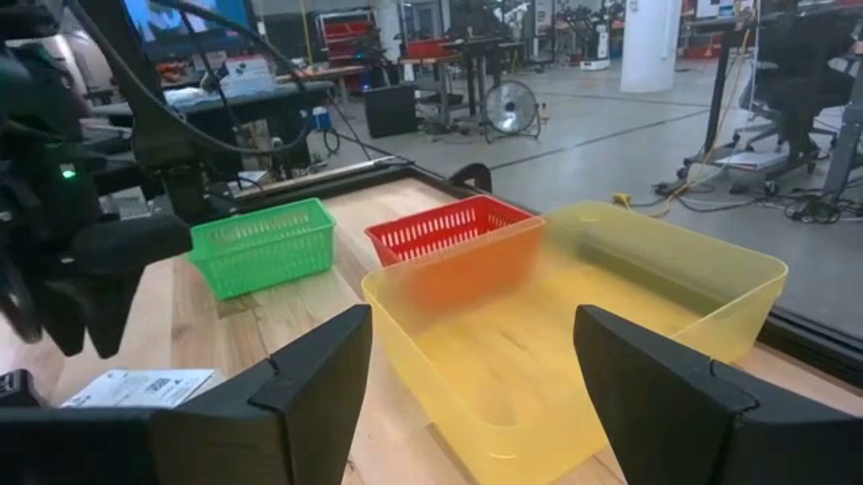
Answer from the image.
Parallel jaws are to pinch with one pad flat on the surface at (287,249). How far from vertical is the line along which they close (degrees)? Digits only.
84
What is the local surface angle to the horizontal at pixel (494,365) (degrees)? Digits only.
1
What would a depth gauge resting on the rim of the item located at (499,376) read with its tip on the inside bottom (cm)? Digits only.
6.6
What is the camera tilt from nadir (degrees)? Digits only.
64
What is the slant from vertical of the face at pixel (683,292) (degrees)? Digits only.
16
